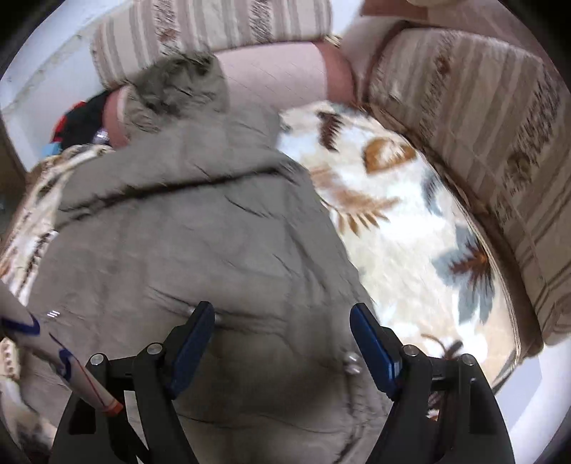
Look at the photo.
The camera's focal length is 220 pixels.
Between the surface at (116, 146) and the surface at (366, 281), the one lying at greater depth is the surface at (116, 146).
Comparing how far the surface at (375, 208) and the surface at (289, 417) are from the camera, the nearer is the surface at (289, 417).
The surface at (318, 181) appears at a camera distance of 0.325 m.
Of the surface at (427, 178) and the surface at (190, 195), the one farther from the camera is the surface at (427, 178).
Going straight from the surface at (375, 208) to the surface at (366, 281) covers 0.119 m.
